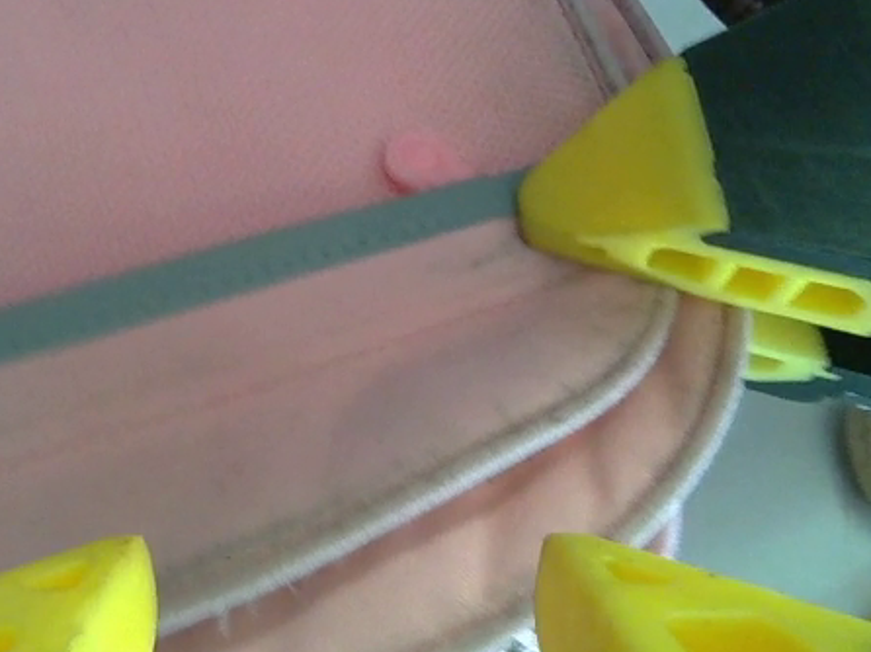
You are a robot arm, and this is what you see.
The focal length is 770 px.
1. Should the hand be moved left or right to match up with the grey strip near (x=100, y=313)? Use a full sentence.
The grey strip near (x=100, y=313) is positioned to the gripper's left.
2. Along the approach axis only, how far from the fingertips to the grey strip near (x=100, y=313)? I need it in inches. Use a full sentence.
The forward distance from the fingertips along the gripper's pointing direction to the grey strip near (x=100, y=313) is 2.1 in.
